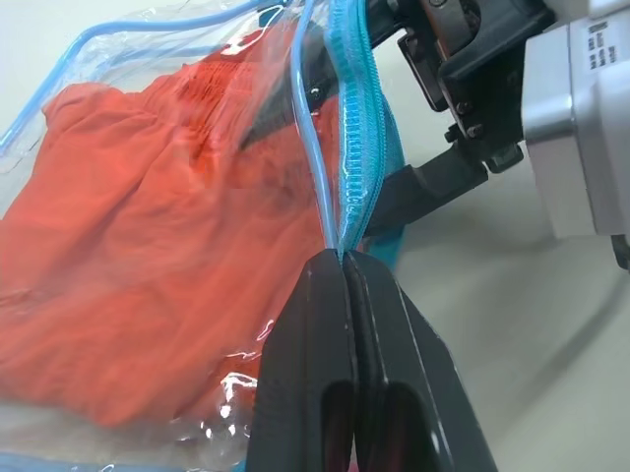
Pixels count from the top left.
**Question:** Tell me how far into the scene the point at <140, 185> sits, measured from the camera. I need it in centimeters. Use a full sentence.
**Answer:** In camera coordinates, the point at <140, 185> has a depth of 17.7 cm.

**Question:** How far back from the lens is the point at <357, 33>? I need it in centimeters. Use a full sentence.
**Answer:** From where the picture was taken, the point at <357, 33> is about 10.6 cm away.

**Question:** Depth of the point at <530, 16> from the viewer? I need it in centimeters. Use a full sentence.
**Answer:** The photo places the point at <530, 16> at a depth of 10.2 cm.

